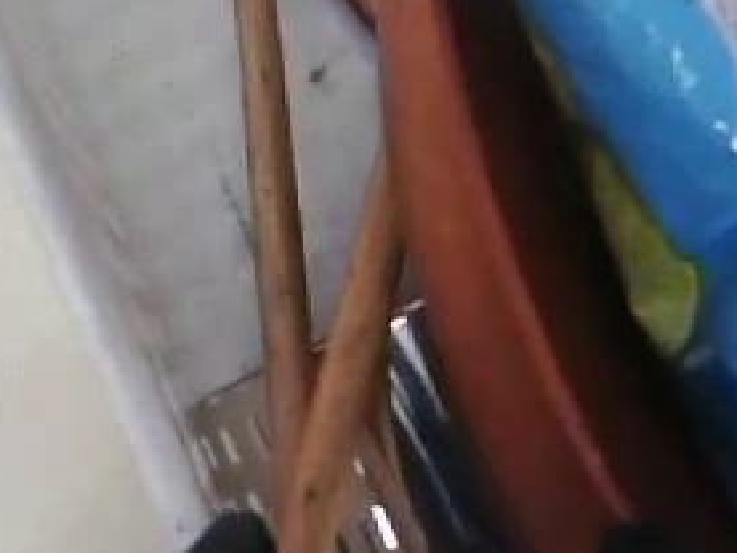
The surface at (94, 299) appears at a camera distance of 22.3 centimeters.
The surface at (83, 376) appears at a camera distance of 22.4 centimeters.
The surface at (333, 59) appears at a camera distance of 23.1 centimeters.
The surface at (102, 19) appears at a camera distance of 22.9 centimeters.
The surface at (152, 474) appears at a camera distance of 22.4 centimeters.
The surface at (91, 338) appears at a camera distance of 22.4 centimeters.
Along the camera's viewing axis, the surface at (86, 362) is 22.4 centimeters out.
